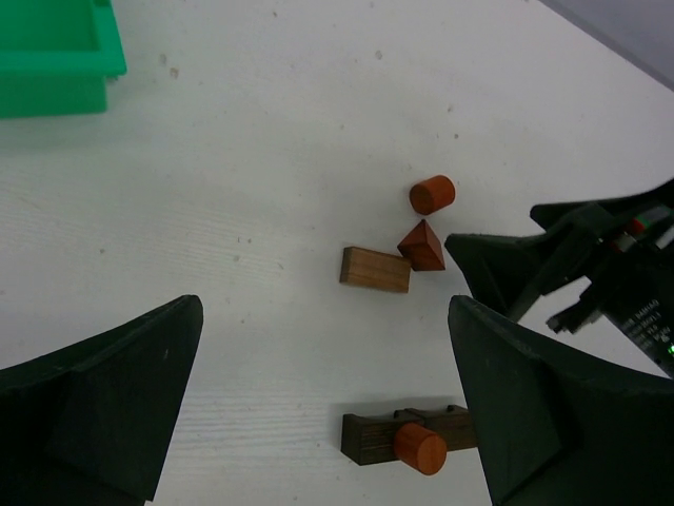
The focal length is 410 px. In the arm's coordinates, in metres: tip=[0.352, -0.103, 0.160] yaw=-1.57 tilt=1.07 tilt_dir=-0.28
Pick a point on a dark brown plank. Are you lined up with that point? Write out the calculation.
Dark brown plank: at (368, 433)
Where the gripper would land if lowered vertically: (225, 322)
Error right in the picture ≈ 0.103 m
Error up in the picture ≈ -0.081 m
Picture right, in the arm's axes = (cos(yaw), sin(yaw)) = (cos(-1.57), sin(-1.57)) = (0.001, -1.000)
Picture up, in the arm's axes = (-sin(yaw), cos(yaw)) = (1.000, 0.001)
Move = error right × picture right + error up × picture up = 0.103 × (0.001, -1.000) + (-0.081) × (1.000, 0.001) = (-0.081, -0.103) m
Goal = tip + move = (0.352, -0.103) + (-0.081, -0.103) = (0.271, -0.206) m
Length of the move = √((-0.081)² + (-0.103)²) = 0.131 m
Lined up (within 0.02 m)? 0.131 ≥ 0.02, so no
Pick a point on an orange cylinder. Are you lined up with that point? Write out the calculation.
Orange cylinder: at (422, 448)
Where the gripper would land if lowered vertically: (225, 322)
Error right in the picture ≈ 0.133 m
Error up in the picture ≈ -0.088 m
Picture right, in the arm's axes = (cos(yaw), sin(yaw)) = (cos(-1.57), sin(-1.57)) = (0.001, -1.000)
Picture up, in the arm's axes = (-sin(yaw), cos(yaw)) = (1.000, 0.001)
Move = error right × picture right + error up × picture up = 0.133 × (0.001, -1.000) + (-0.088) × (1.000, 0.001) = (-0.088, -0.133) m
Goal = tip + move = (0.352, -0.103) + (-0.088, -0.133) = (0.264, -0.236) m
Length of the move = √((-0.088)² + (-0.133)²) = 0.159 m
Lined up (within 0.02 m)? 0.159 ≥ 0.02, so no
